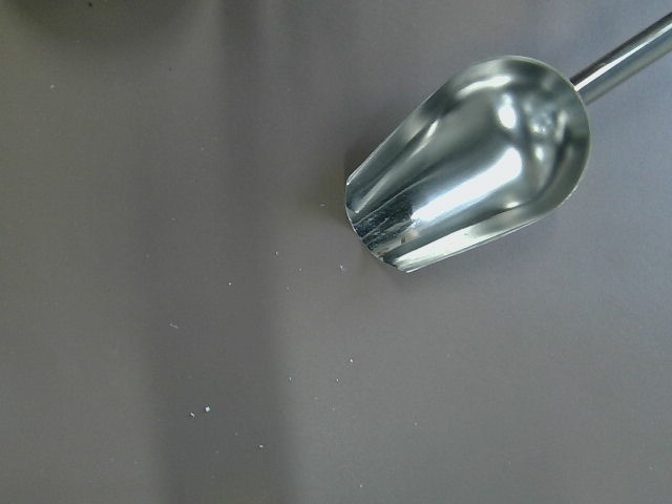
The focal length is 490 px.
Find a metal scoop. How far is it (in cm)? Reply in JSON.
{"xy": [473, 193], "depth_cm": 29.5}
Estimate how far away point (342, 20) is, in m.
0.312
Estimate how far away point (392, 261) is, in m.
0.314
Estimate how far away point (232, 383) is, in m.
0.326
